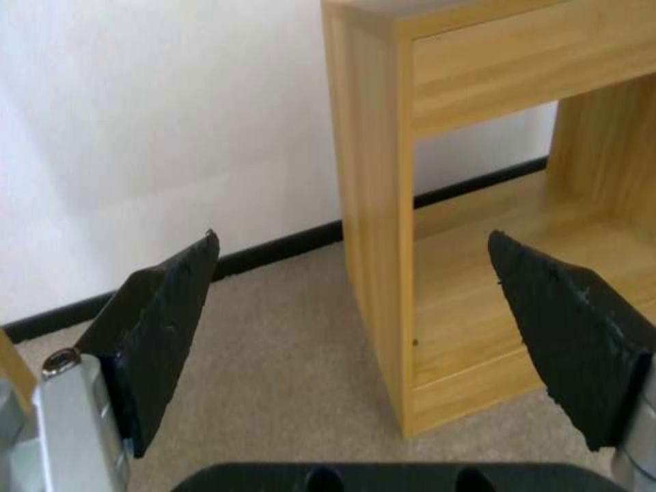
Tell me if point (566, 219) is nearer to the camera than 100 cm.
Yes
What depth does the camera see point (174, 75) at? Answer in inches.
27.3 in
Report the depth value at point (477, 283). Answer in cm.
61.6 cm
